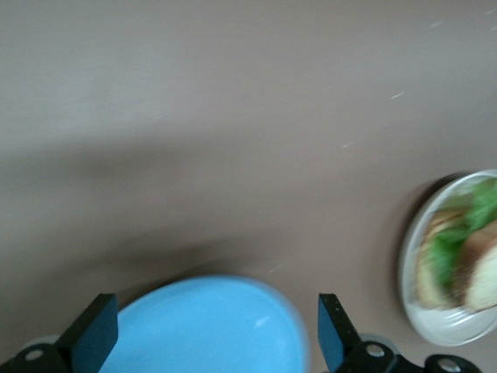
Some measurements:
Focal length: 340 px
the sandwich at (x=493, y=265) approach depth from the jaw tips:
16.2 cm
L/R offset from the fingertips to the sandwich at (x=493, y=265):
25.6 cm right
